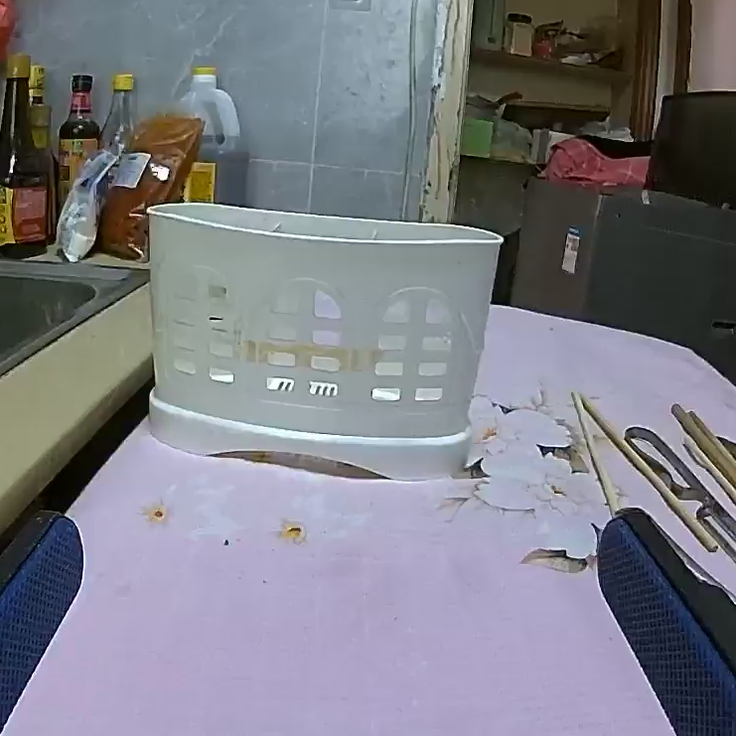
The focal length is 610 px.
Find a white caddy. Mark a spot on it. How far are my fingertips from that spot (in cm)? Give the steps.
Where the fingertips would meet: at (332, 502), depth ≈ 13.1 cm
White caddy: at (322, 340), depth ≈ 30.0 cm
Ahead = object depth - fingertip depth = 30.0 - 13.1 = 16.9 cm
Right of the fingertips ≈ -0.5 cm
Down from the fingertips ≈ -3.6 cm
Straight-line distance = √(ahead² + right² + down²) = √(16.9² + (-0.5)² + (-3.6)²) = 17.3 cm
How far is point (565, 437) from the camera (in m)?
0.38
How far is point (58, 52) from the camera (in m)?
0.82
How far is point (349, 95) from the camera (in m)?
0.81
